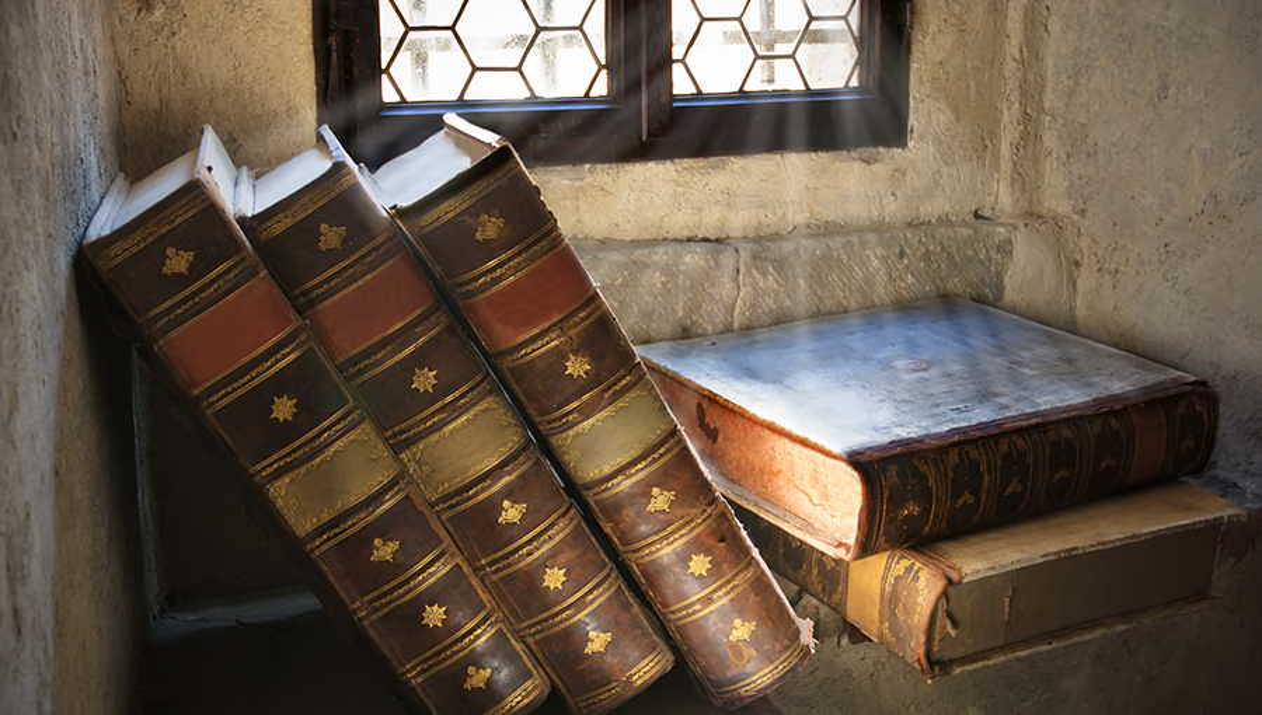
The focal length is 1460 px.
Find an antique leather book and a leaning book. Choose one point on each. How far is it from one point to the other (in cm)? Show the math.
Antique leather book: at (926, 421), depth ≈ 90.0 cm
Leaning book: at (595, 407), depth ≈ 81.3 cm
Difference across the image ≈ 20.2 cm
Depth difference = 90.0 - 81.3 = 8.7 cm
Distance = √(difference across the image² + depth difference²) = √(20.2² + 8.7²) = 22.0 cm
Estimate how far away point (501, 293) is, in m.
0.791
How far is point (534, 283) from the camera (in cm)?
79.6
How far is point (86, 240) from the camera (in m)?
0.736
